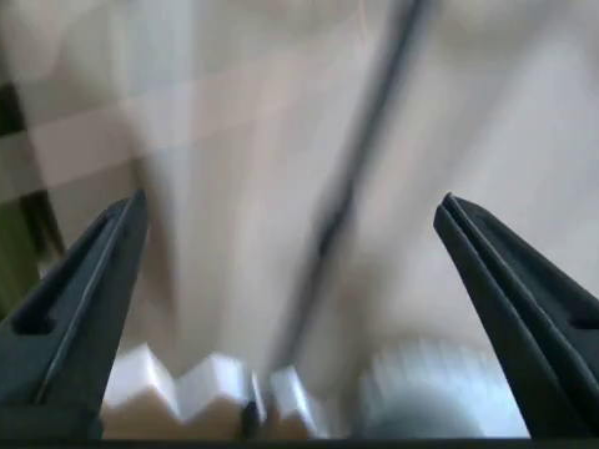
Operator: Distance of pixel [331, 35] from the lens, in cm? Roughly is fine. Leave out the unit.
Robot: 46
Operator: If I'm looking through this camera, how far away is pixel [201, 65], in cm? Roughly is fine. Leave out the unit.
Robot: 47
Operator: Tell me how far into the scene pixel [220, 90] sits, measured from the camera. In cm, please. Roughly is fine. Leave out the unit.
Robot: 49
Operator: Checking: how far is pixel [145, 90] from my camera right now, in cm? Roughly is fine. Leave out the unit.
Robot: 49
Operator: Find the depth of pixel [298, 34]. In cm, please. Roughly is fine. Leave out the unit.
Robot: 46
